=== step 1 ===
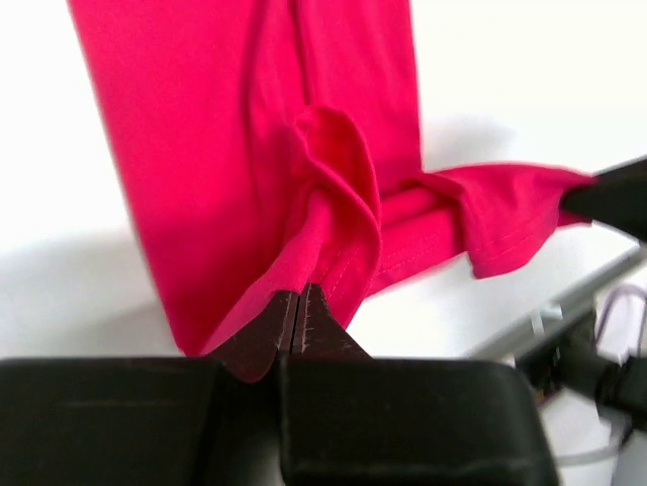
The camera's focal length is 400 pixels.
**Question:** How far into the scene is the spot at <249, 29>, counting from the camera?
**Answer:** 8.3 inches

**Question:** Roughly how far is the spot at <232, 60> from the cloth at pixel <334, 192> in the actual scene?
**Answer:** 3.6 inches

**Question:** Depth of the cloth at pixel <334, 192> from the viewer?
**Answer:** 7.8 inches

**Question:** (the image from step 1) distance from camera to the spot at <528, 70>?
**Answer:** 13.9 inches

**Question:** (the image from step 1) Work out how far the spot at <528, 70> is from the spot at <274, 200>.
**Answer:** 11.0 inches

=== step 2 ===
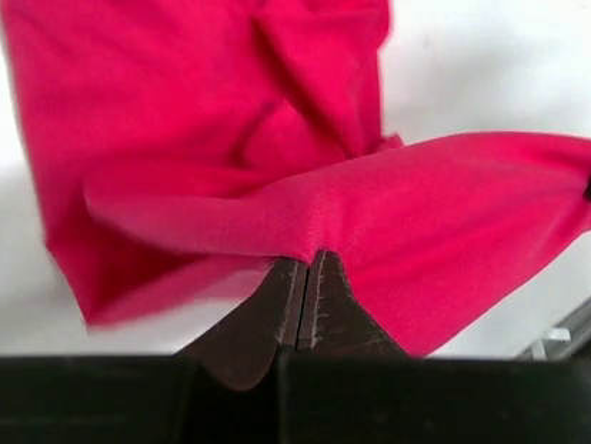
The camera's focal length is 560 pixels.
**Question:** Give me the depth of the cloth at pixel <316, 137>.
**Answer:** 12.5 inches

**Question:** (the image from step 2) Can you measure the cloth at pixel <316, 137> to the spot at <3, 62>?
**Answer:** 6.2 inches

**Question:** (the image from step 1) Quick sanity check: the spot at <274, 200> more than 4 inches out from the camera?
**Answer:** yes

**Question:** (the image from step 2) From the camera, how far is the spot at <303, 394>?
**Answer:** 1.4 inches

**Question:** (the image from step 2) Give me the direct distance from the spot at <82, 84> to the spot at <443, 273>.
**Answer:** 6.8 inches

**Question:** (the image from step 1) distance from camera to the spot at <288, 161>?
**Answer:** 9.1 inches

